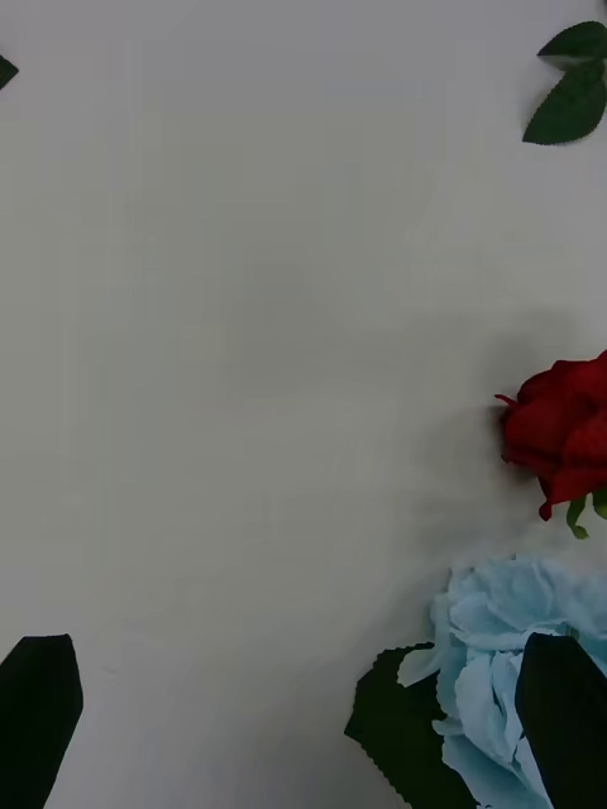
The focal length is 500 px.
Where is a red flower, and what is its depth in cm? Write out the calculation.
Position in the image: (559, 425)
Edges: (551, 369), (565, 501)
Size in the image = √((565 - 551)² + (501 - 369)²) = 133 px
Physical size ≈ 6.5 cm
Depth = focal length · physical size / size in the image = 500 · 6.5 / 133 = 24.4 cm
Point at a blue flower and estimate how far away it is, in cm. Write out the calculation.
Position in the image: (481, 630)
Edges: (459, 773), (550, 560)
Size in the image = √((550 - 459)² + (773 - 560)²) = 232 px
Physical size ≈ 10.4 cm
Depth = focal length · physical size / size in the image = 500 · 10.4 / 232 = 22.4 cm
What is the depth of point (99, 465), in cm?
23.7
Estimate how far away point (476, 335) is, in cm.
29.7
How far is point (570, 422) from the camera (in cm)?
23.0
